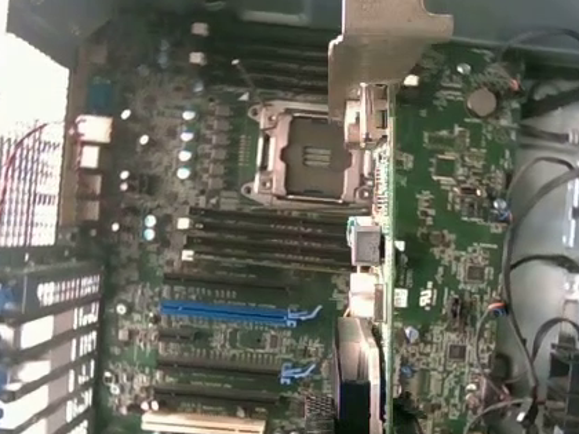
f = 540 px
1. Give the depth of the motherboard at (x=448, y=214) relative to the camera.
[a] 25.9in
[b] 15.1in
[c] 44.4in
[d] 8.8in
[b]
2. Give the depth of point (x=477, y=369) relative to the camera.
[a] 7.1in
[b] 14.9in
[b]
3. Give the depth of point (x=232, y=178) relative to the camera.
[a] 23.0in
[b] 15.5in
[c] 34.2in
[b]
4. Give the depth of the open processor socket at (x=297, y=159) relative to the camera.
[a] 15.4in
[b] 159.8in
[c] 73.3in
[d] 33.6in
[a]
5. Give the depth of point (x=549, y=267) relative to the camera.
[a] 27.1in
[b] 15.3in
[b]
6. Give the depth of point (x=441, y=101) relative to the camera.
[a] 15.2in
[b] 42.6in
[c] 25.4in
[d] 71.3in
[a]
